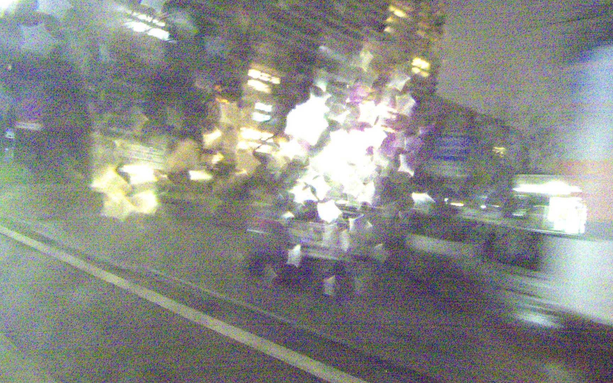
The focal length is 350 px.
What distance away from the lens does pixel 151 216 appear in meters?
11.9

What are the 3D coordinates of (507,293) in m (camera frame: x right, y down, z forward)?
(4.03, 1.96, 6.80)

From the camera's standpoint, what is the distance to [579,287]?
4.55 meters

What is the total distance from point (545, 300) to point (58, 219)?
11346mm

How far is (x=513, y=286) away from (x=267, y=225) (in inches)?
224

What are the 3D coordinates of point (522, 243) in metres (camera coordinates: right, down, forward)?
(8.43, 1.93, 13.25)

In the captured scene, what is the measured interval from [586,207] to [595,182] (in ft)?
1.12

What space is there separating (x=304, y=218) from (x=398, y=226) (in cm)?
680

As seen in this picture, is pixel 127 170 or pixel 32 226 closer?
pixel 32 226

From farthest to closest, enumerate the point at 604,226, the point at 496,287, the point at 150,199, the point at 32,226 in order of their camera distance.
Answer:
1. the point at 150,199
2. the point at 32,226
3. the point at 496,287
4. the point at 604,226

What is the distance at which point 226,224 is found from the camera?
11591 mm

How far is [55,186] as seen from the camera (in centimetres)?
1111

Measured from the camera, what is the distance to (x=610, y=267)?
14.1ft

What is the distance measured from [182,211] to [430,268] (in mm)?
9215

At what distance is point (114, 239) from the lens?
24.9 ft

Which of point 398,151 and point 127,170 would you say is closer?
point 398,151

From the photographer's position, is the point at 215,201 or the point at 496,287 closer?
the point at 496,287

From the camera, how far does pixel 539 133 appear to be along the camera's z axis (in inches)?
328

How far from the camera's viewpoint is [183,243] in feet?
26.4

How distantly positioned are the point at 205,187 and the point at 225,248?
1781 centimetres

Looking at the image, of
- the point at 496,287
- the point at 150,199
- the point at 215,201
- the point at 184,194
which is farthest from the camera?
the point at 184,194

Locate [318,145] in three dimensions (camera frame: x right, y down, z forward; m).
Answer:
(1.34, -4.95, 39.08)

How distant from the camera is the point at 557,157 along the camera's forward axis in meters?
39.5
